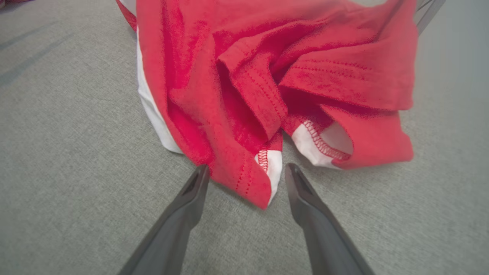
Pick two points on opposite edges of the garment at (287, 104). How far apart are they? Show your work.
True size: about 15.6 cm
Edge pixels: (143, 104), (412, 104)
Size in pixels = 412 - 143 = 269 px
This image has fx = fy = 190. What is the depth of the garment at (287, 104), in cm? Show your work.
Distance from the camera = focal length * true size / size in pixels = 190 * 15.6 / 269 = 11.0 cm
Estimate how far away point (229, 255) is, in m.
0.100
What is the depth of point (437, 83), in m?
0.196
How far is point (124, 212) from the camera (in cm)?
11.2
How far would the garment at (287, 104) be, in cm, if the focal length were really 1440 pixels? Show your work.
Distance from the camera = focal length * true size / size in pixels = 1440 * 15.6 / 269 = 83.5 cm
